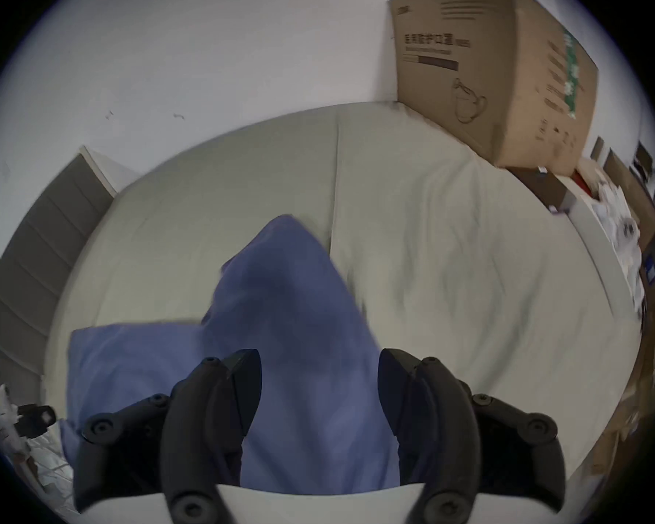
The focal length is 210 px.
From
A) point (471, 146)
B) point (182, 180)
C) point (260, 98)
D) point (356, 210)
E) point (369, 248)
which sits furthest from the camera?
point (260, 98)

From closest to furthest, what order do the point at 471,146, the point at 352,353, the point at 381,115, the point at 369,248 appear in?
the point at 352,353, the point at 369,248, the point at 471,146, the point at 381,115

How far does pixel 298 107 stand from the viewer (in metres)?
0.68

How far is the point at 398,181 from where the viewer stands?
32.3 cm

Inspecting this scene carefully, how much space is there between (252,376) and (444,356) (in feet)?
0.56

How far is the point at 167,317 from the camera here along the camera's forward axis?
0.23m

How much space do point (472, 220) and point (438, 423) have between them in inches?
11.95

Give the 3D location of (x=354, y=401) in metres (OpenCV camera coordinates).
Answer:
(0.025, 0.121, 0.154)

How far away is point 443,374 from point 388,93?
1.00m

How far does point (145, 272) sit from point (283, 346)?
0.31 metres

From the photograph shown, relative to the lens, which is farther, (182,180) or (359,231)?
(182,180)

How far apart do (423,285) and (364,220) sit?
119mm

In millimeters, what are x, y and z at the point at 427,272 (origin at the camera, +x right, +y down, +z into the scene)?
(115, 12, 221)

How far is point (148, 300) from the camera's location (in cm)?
24.5

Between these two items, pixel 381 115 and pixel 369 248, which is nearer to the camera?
pixel 369 248

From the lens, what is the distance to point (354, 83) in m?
0.63

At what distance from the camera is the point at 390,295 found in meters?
0.21

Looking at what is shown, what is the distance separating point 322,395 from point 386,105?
885 millimetres

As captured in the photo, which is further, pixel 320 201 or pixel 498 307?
pixel 320 201

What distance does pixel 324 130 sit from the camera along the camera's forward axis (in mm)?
498

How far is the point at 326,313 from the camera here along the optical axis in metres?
0.21

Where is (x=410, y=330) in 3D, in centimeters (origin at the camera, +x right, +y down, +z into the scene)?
(8.2, 6.7, 18.7)

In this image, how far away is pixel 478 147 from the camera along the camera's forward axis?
386 millimetres
